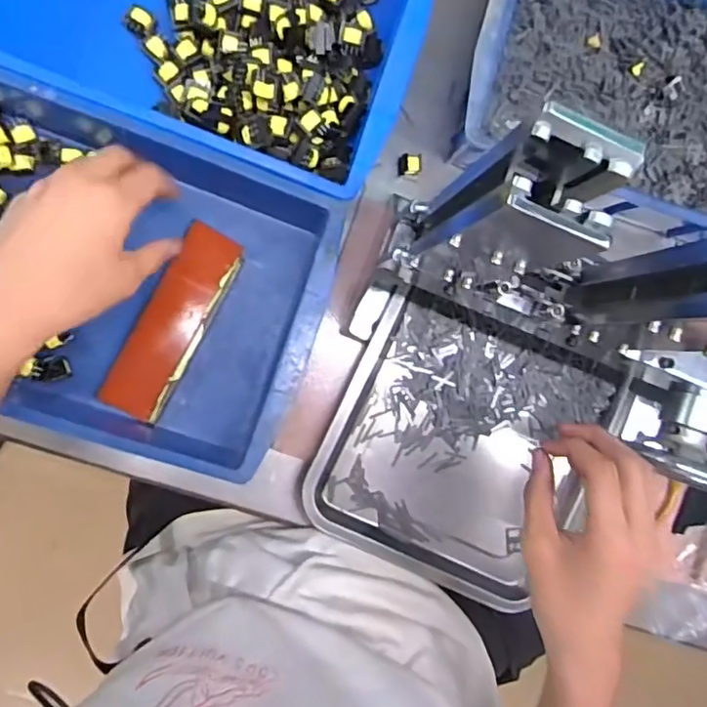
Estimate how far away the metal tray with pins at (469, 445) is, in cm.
55.5
